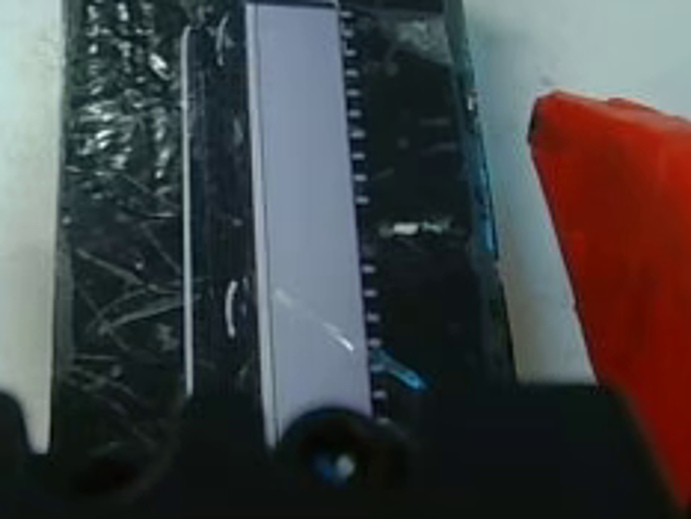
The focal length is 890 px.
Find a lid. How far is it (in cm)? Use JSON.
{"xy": [271, 161], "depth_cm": 11.0}
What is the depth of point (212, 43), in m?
0.117
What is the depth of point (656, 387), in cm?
8.9
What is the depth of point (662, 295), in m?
0.088
